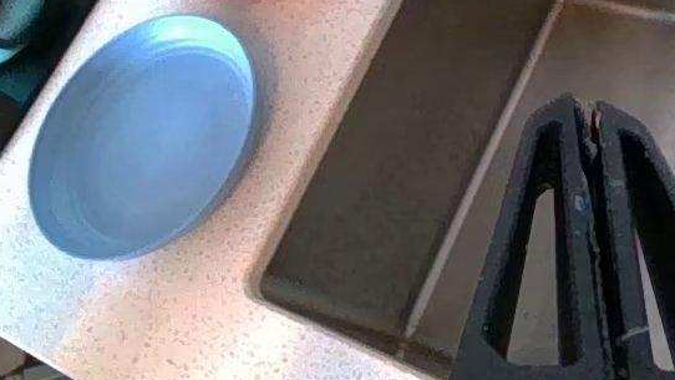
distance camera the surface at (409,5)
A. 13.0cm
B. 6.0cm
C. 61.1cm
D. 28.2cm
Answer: C.
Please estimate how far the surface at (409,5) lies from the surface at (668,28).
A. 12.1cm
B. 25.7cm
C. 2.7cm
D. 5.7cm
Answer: B.
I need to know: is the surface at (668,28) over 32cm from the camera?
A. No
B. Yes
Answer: B.
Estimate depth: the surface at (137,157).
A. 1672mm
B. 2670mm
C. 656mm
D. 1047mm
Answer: C.
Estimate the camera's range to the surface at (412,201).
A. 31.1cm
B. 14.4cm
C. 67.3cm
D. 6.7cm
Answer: C.
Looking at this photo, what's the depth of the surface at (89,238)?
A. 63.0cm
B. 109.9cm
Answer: A.
